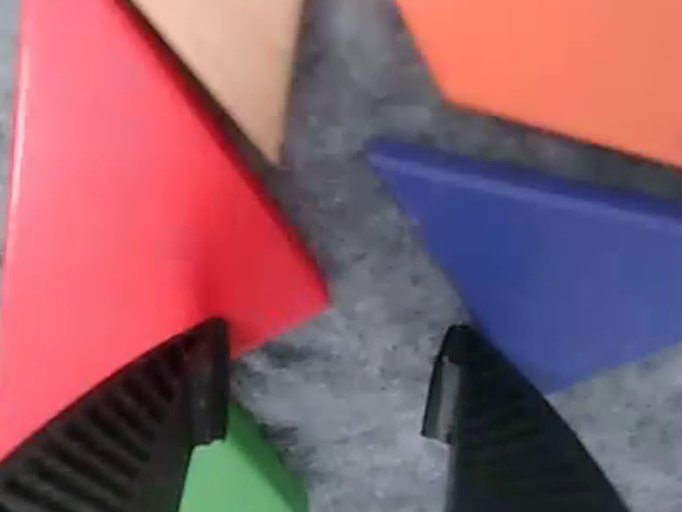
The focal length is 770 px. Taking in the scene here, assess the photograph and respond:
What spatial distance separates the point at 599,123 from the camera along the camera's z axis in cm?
9.6

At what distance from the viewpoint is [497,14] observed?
8.9 cm

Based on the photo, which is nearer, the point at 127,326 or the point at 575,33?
the point at 575,33

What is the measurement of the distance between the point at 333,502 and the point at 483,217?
6.4 centimetres

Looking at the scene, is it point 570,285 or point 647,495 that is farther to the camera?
point 647,495

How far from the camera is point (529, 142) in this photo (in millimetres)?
105

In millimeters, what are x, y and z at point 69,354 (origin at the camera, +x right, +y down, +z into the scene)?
(-42, 15, 118)

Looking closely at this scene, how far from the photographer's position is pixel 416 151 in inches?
4.03

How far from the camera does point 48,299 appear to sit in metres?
0.113

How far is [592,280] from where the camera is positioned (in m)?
0.108

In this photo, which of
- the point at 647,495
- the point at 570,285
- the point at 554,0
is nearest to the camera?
the point at 554,0

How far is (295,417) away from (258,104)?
0.057m

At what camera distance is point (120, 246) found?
10.8 centimetres

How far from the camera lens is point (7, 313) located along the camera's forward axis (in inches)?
4.47

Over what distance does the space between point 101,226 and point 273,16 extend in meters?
0.039

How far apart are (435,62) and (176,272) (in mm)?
47

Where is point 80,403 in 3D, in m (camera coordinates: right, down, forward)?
(-0.034, 0.019, 0.099)

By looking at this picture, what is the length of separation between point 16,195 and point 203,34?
0.036 m

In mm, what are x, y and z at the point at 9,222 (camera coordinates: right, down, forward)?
(-47, -5, 106)

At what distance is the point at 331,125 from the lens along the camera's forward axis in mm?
102

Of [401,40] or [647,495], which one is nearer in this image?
[401,40]

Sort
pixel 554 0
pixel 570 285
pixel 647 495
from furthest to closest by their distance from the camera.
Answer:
pixel 647 495, pixel 570 285, pixel 554 0

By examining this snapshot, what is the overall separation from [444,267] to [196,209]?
35 millimetres
